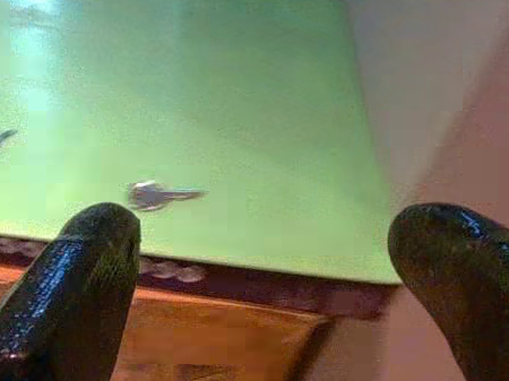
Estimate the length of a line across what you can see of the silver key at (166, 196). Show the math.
True size ~ 5.2 cm
Opposite edges: (128, 196), (201, 196)
Size in the image = 201 - 128 = 73 px
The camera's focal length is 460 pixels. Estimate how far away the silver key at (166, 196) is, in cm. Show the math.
Depth = focal length * true size / size in the image = 460 * 5.2 / 73 = 32.8 cm
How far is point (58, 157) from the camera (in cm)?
34.0
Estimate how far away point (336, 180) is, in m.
0.365
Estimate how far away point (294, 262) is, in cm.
30.5
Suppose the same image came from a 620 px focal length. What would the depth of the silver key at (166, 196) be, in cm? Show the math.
Depth = focal length * true size / size in the image = 620 * 5.2 / 73 = 44.2 cm
